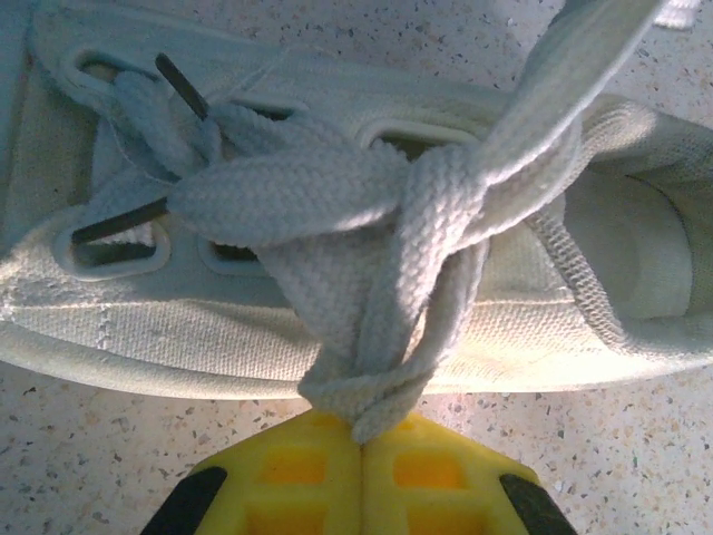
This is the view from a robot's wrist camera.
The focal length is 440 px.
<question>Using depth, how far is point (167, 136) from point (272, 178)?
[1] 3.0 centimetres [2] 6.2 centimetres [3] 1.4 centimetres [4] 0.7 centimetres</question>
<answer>1</answer>
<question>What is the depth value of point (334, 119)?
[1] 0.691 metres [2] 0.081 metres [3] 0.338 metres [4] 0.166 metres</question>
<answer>2</answer>
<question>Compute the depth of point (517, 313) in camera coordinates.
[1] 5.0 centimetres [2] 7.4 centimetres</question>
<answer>2</answer>
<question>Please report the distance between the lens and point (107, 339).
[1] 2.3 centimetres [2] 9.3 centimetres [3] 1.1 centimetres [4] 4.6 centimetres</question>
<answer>2</answer>
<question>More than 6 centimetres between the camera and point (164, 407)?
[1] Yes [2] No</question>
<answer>1</answer>
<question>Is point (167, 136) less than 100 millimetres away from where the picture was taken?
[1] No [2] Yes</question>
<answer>2</answer>
